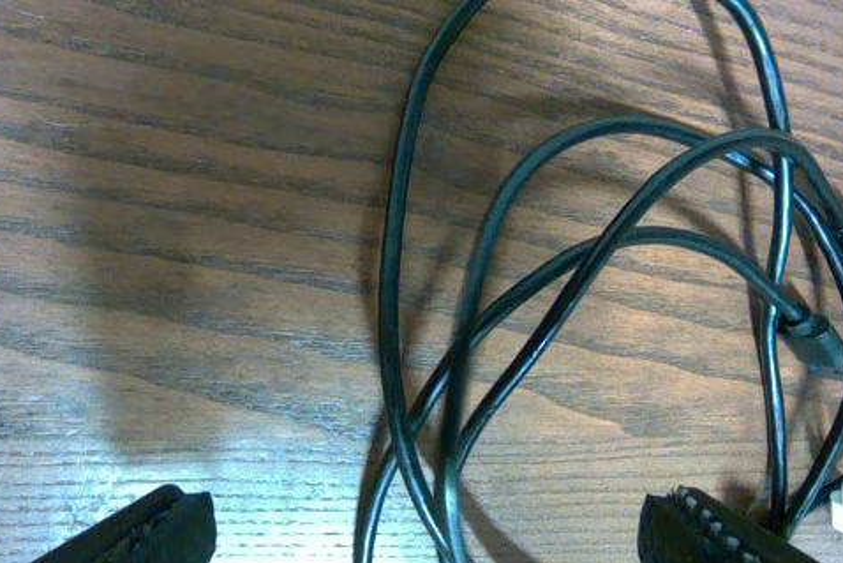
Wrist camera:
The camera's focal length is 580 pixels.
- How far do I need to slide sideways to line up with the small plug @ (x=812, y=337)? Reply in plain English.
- To be in line with the small plug @ (x=812, y=337), the fingertips should slide 0.118 m right.
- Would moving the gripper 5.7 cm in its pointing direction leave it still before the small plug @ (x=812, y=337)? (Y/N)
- Y.
